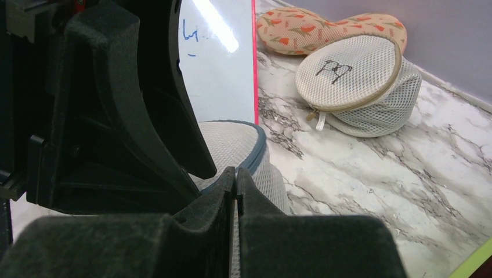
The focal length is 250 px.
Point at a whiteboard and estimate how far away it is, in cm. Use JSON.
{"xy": [216, 33], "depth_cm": 40.0}
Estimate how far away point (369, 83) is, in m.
0.35
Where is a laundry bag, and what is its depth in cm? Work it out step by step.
Position in the image: (357, 80)
Edges: (309, 104), (415, 68)
Span in the image = √((415 − 309)² + (104 − 68)²) = 112 px
Physical span ≈ 15.9 cm
Depth = focal length × physical span / span in the image = 250 × 15.9 / 112 = 35.5 cm
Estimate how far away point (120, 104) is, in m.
0.08
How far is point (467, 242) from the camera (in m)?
0.29
